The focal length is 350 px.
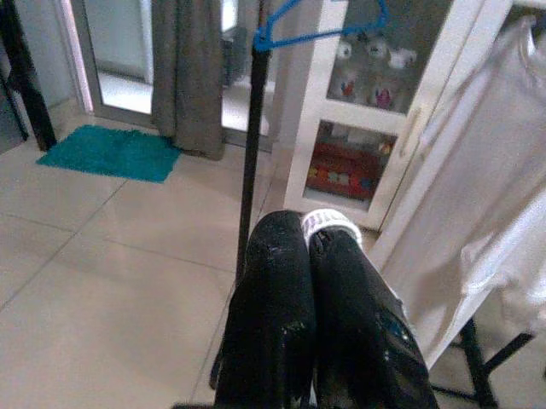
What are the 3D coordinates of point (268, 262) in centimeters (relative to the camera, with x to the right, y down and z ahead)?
(-0.2, 1.1, 6.9)

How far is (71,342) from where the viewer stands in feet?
2.765

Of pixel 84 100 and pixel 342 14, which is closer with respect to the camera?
pixel 342 14

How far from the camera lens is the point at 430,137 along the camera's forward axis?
67.2cm

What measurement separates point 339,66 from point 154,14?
2.087 feet

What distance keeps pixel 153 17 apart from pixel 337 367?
1321mm

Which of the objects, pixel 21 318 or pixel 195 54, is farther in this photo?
pixel 195 54

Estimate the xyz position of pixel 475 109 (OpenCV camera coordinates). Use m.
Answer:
(0.323, -0.156, 0.555)

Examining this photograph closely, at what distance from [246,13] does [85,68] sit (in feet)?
2.461

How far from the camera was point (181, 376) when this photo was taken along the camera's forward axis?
81.8 cm

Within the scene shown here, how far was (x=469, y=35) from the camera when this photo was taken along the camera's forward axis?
84.6 cm

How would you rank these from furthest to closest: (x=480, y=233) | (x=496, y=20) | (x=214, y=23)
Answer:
1. (x=214, y=23)
2. (x=496, y=20)
3. (x=480, y=233)

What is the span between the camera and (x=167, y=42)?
1.167 metres

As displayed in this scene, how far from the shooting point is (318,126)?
1.083 meters

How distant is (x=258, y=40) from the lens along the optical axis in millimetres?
465

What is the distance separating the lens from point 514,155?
473 mm

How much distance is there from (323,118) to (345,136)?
132 mm

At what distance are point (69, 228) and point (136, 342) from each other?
47.3 cm

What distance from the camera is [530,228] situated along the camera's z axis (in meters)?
0.438

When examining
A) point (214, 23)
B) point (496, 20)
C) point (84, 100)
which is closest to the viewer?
point (496, 20)

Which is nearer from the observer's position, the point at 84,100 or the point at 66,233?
the point at 66,233

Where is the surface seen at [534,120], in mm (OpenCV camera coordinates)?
(342, -113, 454)

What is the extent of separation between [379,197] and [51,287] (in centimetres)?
102.7
